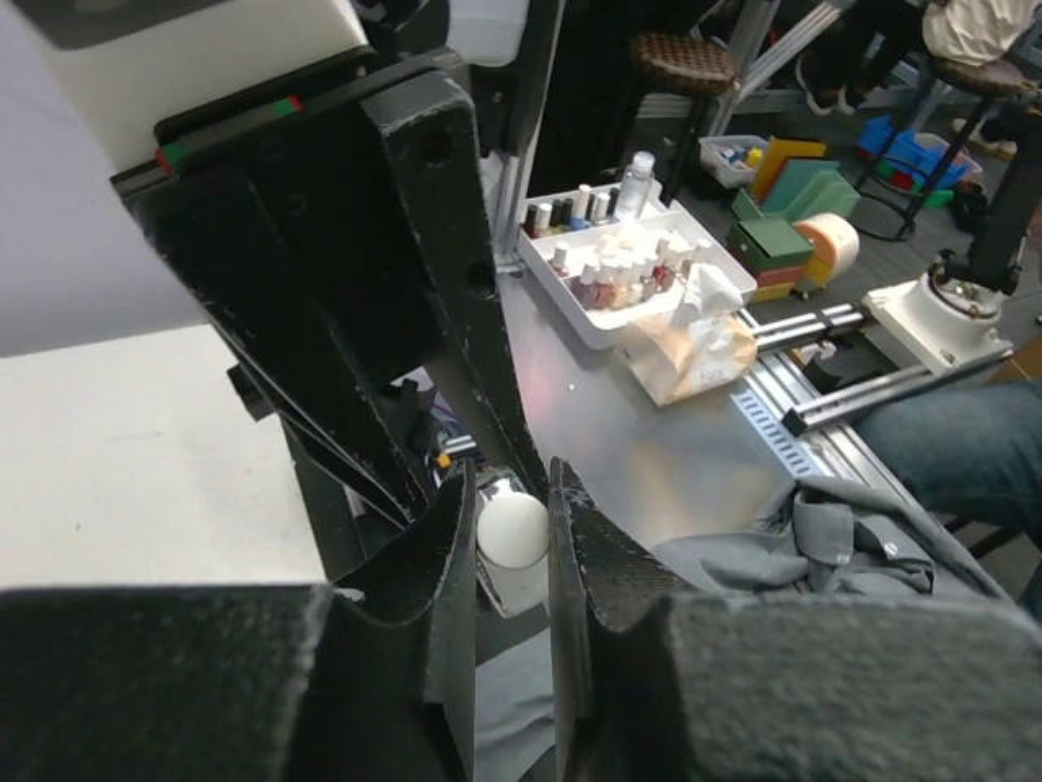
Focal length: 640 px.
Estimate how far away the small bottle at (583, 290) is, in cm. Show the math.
Actual span ~ 5.0 cm
Edges: (583, 306), (585, 266)
Apparent span = sqrt((585 - 583)**2 + (306 - 266)**2) = 40 px
Distance from the camera = focal length * actual span / apparent span = 640 * 5.0 / 40 = 80.0 cm
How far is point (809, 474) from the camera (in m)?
0.66
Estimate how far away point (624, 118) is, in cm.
201.8
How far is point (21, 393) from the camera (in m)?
0.61
